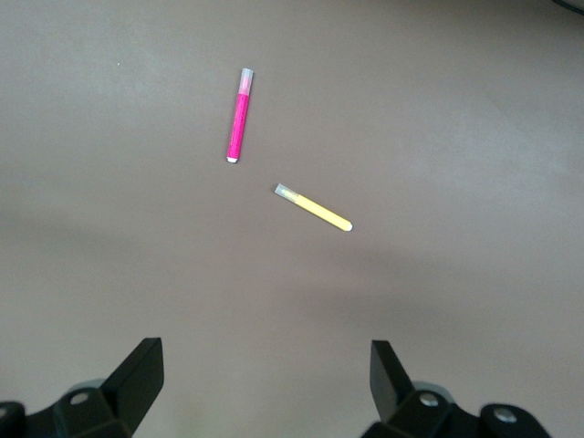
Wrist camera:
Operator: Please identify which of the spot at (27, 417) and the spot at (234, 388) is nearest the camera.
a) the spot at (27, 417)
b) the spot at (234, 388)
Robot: a
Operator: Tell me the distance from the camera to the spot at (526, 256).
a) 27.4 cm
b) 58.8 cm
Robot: b
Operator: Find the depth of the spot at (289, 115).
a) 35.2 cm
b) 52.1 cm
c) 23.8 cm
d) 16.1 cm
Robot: b
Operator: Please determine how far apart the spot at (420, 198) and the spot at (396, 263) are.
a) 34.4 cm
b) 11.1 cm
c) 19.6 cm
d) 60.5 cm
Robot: b
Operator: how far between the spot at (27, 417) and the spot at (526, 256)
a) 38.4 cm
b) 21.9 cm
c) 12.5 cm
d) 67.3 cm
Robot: d
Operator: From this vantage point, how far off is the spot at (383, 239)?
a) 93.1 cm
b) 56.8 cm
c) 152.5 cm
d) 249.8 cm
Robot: b
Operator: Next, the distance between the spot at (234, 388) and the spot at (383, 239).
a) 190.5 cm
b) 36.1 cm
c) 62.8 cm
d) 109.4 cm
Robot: b
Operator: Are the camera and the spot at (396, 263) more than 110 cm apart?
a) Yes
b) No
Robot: b
